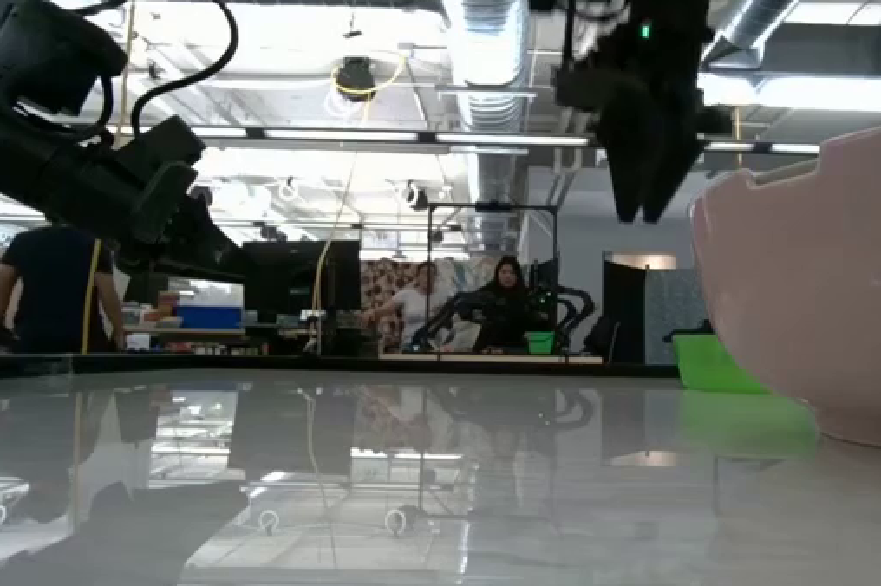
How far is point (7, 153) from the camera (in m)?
0.377
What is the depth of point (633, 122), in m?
0.384
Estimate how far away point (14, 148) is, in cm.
37.9
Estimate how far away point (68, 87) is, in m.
0.396
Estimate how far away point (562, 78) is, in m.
0.373
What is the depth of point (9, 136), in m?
0.379
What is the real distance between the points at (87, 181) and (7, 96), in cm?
10.3
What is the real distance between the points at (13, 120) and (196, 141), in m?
0.111
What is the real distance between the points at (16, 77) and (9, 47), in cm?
2.3
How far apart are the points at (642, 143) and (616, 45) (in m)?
0.082
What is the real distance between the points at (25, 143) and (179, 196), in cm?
11.4
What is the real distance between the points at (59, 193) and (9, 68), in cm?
8.5
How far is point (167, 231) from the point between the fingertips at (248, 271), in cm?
8.6
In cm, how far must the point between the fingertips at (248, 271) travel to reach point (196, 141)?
11.1
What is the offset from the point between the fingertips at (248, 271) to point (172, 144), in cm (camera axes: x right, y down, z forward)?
-3.8, -9.7, -4.7
